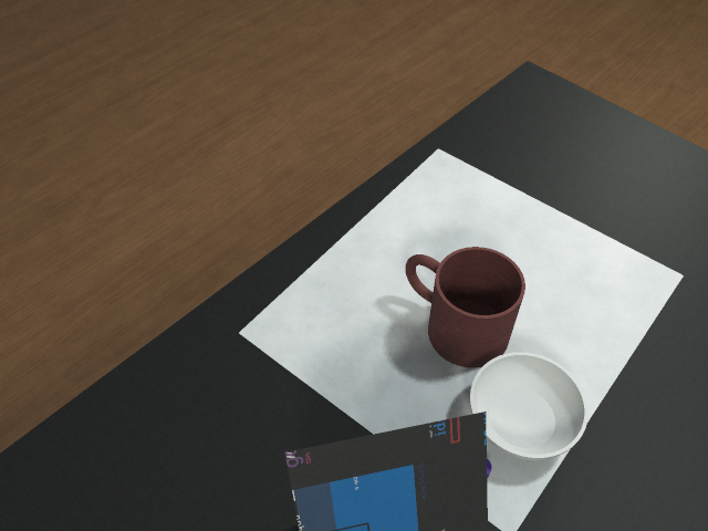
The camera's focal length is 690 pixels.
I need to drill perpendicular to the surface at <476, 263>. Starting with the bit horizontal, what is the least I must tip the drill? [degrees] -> 0 degrees
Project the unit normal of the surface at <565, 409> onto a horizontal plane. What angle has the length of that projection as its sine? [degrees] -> 48 degrees
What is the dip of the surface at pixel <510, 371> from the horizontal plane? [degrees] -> 55 degrees
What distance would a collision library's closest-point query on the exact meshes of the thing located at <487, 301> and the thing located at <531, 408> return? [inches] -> 0.5 inches
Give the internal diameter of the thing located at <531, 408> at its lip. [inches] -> 3.5 inches
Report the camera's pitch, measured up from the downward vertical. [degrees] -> 38 degrees
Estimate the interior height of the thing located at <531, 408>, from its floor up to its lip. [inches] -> 1.1 inches
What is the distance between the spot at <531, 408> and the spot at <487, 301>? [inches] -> 4.5 inches
